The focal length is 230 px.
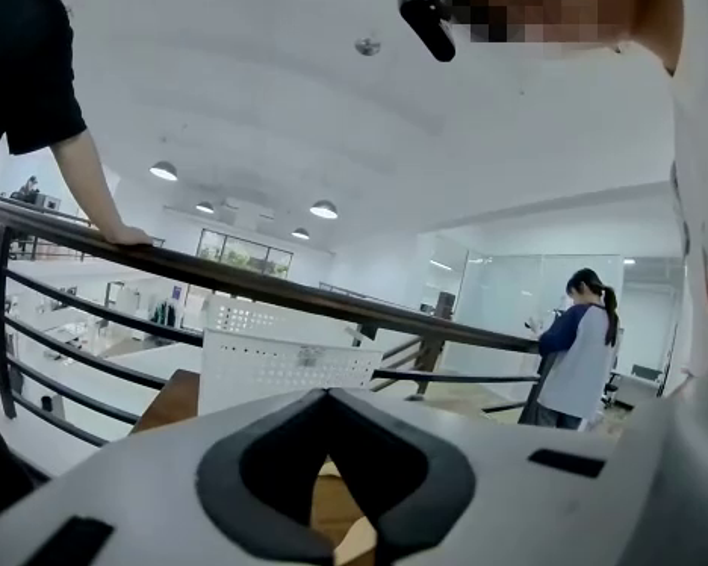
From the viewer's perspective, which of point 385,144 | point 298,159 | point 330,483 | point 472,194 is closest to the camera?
point 330,483

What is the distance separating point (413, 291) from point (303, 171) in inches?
138.50

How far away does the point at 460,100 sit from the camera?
2.327 metres

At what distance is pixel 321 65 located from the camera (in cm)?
219.3

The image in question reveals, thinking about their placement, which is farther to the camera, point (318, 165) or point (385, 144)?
point (318, 165)

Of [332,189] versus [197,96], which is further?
[332,189]

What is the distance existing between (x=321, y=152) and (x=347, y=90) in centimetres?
157.9

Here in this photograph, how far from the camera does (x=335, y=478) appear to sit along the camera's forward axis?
324mm

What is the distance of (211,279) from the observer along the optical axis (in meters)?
0.537

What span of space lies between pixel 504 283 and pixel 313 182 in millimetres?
4576

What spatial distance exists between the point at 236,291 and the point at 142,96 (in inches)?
196.06

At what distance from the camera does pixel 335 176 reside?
479.2 cm

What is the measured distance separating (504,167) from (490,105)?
3.359ft

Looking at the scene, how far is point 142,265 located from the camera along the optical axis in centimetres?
46.8

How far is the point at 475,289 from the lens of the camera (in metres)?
4.376

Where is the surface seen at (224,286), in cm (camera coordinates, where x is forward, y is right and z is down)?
(55.5, -34.5, 1.1)

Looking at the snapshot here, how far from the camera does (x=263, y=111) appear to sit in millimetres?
3047

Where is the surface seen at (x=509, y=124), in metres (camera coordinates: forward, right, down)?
(1.975, 1.721, -1.681)

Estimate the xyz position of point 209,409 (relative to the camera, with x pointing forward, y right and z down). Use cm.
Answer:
(28.5, -21.7, 19.8)

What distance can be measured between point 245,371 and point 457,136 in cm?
359.9

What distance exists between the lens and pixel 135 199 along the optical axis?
4068 millimetres

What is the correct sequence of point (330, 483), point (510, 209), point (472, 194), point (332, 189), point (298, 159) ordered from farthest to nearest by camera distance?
point (332, 189) > point (298, 159) > point (472, 194) > point (510, 209) > point (330, 483)

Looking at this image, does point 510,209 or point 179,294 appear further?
point 179,294
